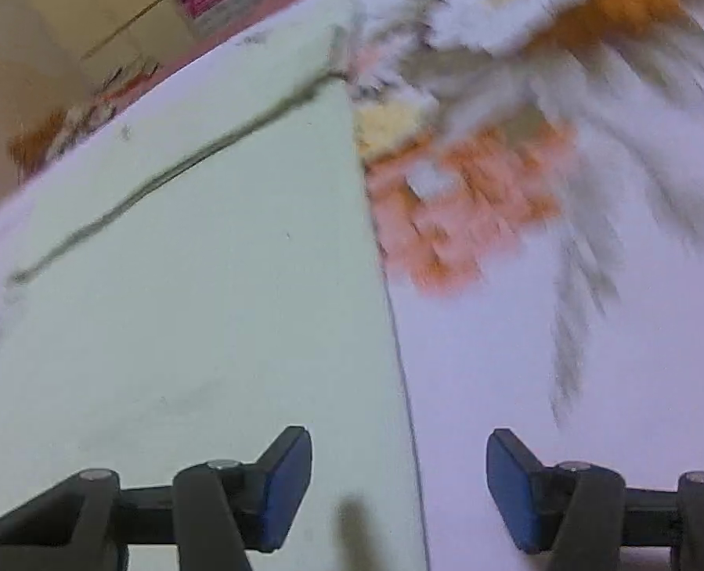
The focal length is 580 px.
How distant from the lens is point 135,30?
2451 millimetres

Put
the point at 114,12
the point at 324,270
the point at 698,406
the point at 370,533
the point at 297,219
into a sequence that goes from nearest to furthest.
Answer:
the point at 698,406 < the point at 370,533 < the point at 324,270 < the point at 297,219 < the point at 114,12

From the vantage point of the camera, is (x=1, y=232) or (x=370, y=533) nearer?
(x=370, y=533)

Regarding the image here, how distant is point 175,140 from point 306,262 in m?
0.283

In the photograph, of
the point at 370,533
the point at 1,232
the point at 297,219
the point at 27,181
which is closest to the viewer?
the point at 370,533

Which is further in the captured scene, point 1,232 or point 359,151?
point 1,232

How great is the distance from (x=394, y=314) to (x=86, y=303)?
262mm

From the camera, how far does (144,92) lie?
208.7 cm

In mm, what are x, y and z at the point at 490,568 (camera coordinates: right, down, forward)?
(37, 78, 143)

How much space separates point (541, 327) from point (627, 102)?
0.393 feet

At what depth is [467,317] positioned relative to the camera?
204 mm

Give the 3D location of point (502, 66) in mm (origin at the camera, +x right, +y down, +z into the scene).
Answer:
(80, -121, 298)

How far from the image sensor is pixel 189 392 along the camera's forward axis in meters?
0.258

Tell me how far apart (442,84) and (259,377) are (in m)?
0.194

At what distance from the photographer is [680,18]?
24.5cm

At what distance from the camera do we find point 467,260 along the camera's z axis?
0.222m

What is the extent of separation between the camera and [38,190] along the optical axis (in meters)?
0.663

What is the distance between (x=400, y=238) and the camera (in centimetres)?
24.9

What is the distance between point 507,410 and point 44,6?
2.943 metres

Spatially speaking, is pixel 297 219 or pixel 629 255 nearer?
pixel 629 255

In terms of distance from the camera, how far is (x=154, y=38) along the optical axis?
249.3 centimetres

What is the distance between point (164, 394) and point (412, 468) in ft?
0.466

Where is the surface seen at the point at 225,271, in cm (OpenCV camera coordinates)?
(-6.8, -0.8, 30.7)
